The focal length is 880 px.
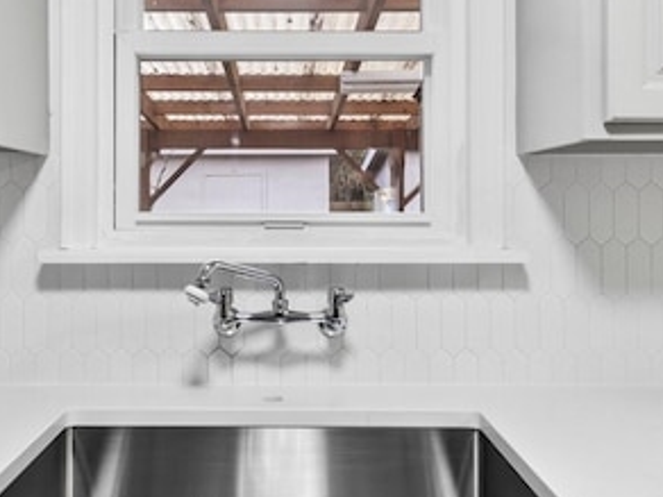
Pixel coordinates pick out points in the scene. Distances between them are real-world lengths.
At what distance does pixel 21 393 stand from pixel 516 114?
3.34ft

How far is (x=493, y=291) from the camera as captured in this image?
63.9 inches

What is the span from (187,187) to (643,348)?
0.89 m

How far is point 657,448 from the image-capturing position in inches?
48.9

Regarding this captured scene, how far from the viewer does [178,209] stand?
1.66 m

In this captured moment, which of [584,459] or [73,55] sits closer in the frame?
[584,459]

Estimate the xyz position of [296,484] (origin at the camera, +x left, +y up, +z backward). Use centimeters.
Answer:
(6, -39, -147)

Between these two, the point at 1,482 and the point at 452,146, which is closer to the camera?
the point at 1,482

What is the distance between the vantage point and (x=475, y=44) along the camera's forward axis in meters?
1.60

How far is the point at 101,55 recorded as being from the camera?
1.58 meters

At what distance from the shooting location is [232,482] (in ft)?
4.77

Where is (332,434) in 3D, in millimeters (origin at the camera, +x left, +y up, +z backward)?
(0, -303, -1457)

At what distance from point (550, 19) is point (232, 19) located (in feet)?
2.00

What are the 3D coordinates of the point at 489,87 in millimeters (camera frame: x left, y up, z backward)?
(-286, 295, -1603)

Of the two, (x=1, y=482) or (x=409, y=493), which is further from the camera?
(x=409, y=493)

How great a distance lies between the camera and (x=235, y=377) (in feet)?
5.27

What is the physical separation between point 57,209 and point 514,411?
87 cm

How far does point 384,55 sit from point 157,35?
0.43m

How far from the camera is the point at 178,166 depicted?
166cm

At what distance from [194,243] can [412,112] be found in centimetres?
49

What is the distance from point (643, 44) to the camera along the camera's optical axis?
1.24m
